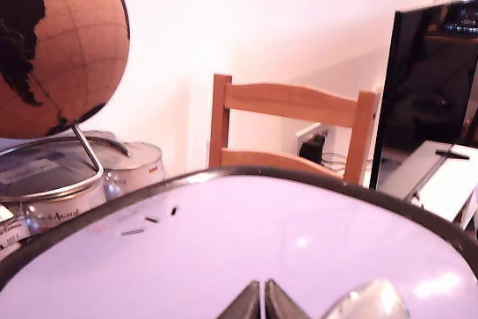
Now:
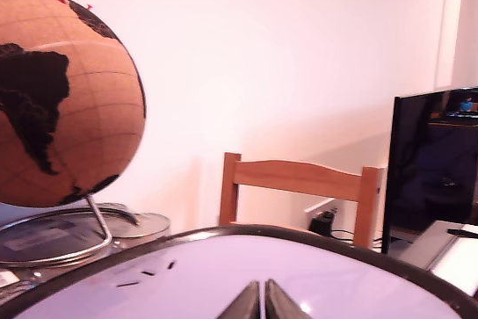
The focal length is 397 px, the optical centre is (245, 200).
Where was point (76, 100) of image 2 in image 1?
[53, 22]
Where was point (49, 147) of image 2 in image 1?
[29, 76]
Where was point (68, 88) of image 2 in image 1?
[43, 7]
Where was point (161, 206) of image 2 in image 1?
[150, 132]
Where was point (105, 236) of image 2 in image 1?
[96, 168]
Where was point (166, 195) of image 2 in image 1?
[155, 121]
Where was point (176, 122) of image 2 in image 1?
[161, 40]
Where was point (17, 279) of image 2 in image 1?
[11, 214]
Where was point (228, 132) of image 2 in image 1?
[218, 51]
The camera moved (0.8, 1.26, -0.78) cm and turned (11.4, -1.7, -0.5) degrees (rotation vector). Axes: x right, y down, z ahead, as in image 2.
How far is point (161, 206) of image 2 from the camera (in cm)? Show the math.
Match in image 1: (150, 132)
Lens distortion: small
Without the rotation = (150, 132) rotated by (-11.4, 1.7, 0.5) degrees = (164, 211)
Disparity in y = 211 − 206 = 5 px, too small to triangulate
Depth ≈ 86.3 cm
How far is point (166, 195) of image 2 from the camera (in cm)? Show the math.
Match in image 1: (155, 121)
Lens distortion: small
Without the rotation = (155, 121) rotated by (-11.4, 1.7, 0.5) degrees = (169, 201)
Disparity in y = 201 − 195 = 6 px, too small to triangulate
Depth ≈ 87.0 cm
